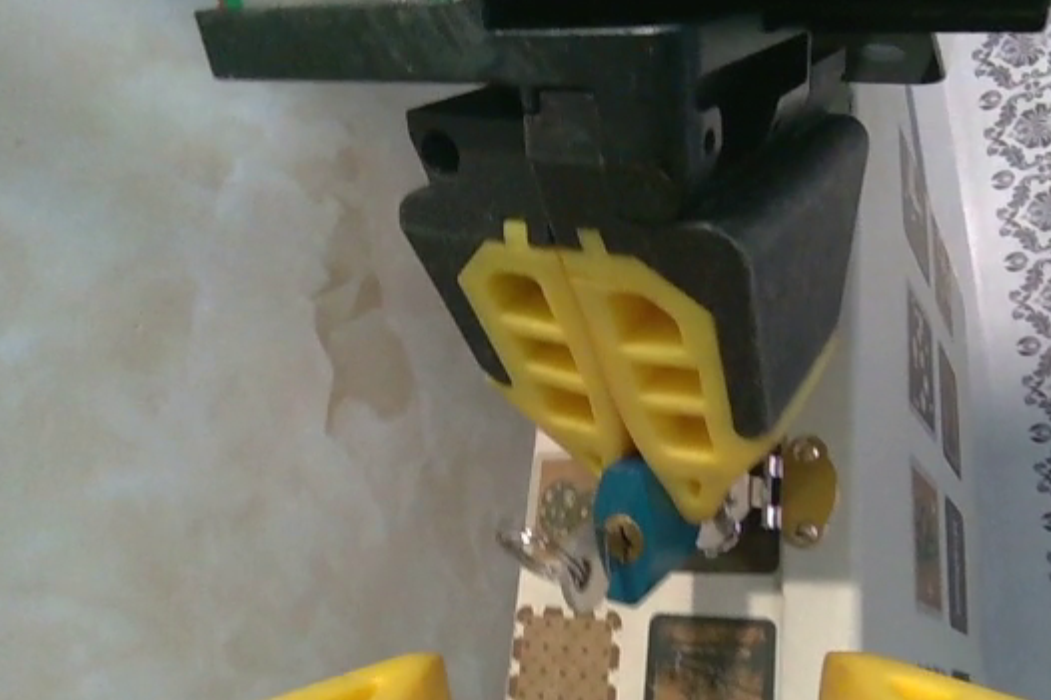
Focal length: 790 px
Which word wrongly describes where the hasp is relative to the padlock, left or right?
=> left
Which side of the hasp, left or right as the camera sees it, would you poke so that it slides farther from the padlock?
=> left
